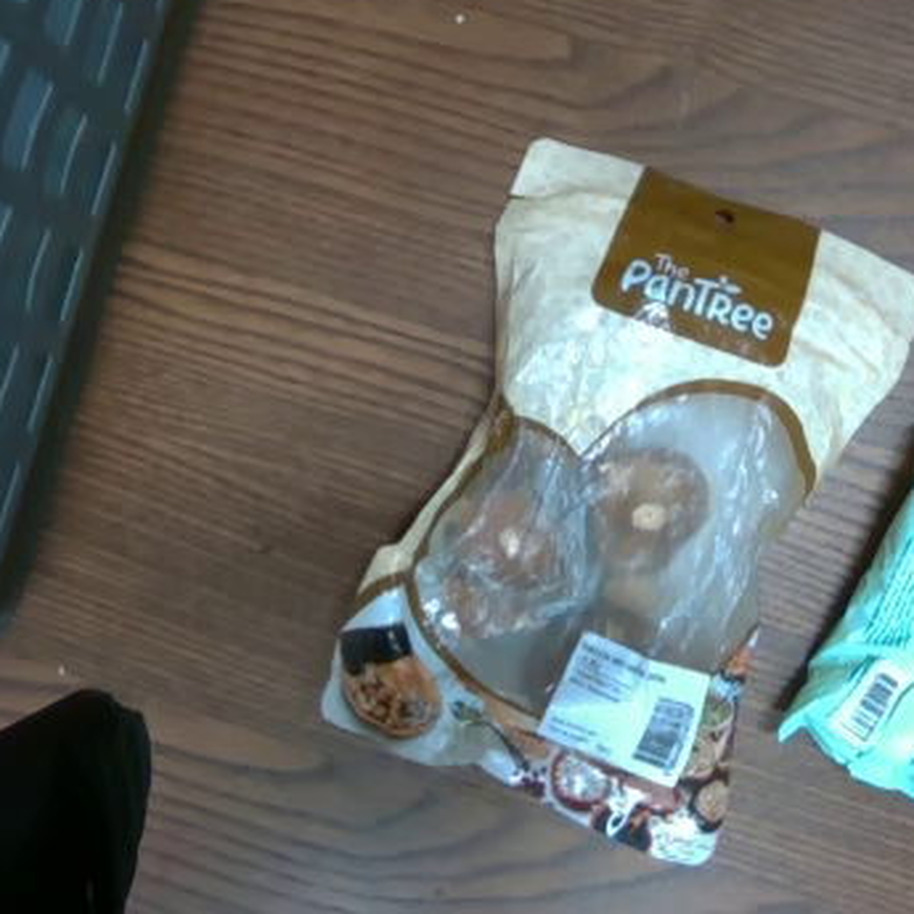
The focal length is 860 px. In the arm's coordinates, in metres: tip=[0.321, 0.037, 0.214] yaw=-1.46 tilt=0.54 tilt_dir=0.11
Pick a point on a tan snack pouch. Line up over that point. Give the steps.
Tan snack pouch: at (541, 653)
Where the gripper would land: (546, 589)
Error right in the image ~ -0.001 m
Error up in the image ~ -0.021 m
Image right, in the arm's axes = (cos(yaw), sin(yaw)) = (cos(-1.46), sin(-1.46)) = (0.111, -0.994)
Image up, in the arm's axes = (-sin(yaw), cos(yaw)) = (0.994, 0.111)
Move = error right * image right + error up * image up = -0.001 * (0.111, -0.994) + (-0.021) * (0.994, 0.111) = (-0.021, -0.001) m
Goal = tip + move = (0.321, 0.037) + (-0.021, -0.001) = (0.300, 0.036) m
Distance to move = sqrt((-0.021)**2 + (-0.001)**2) = 0.021 m
Lined up to begin with (within 0.02 m)? 0.021 >= 0.02, so no
